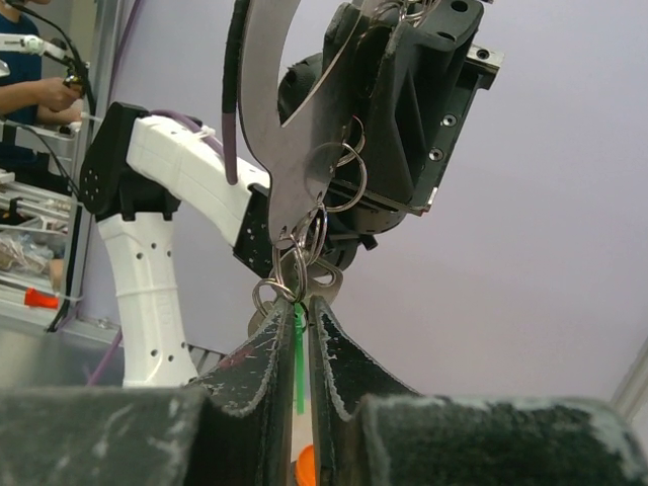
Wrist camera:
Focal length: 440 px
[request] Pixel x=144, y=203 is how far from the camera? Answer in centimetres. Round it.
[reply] 45 cm
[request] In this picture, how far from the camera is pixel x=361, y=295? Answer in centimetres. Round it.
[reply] 76 cm
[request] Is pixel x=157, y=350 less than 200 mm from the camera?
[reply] no
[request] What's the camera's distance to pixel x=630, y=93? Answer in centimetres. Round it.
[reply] 67 cm
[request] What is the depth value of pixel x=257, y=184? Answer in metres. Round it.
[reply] 0.32 m
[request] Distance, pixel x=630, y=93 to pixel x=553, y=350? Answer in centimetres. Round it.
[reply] 44 cm
